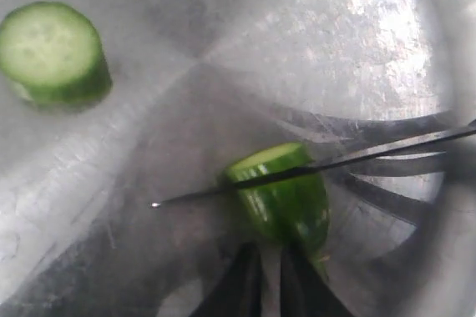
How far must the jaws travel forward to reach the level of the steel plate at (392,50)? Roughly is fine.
Approximately 8 cm.
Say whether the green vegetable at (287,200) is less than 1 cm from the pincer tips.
No
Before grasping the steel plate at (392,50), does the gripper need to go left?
No
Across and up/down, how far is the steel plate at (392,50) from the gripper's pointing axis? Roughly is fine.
Right by 5 cm, up by 6 cm.
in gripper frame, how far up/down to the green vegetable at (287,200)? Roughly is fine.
Up by 2 cm.
